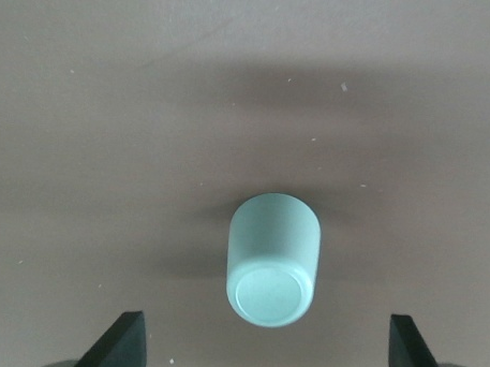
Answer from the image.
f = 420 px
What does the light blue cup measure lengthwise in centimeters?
10.1
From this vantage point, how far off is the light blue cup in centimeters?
28.1
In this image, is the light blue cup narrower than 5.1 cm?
No
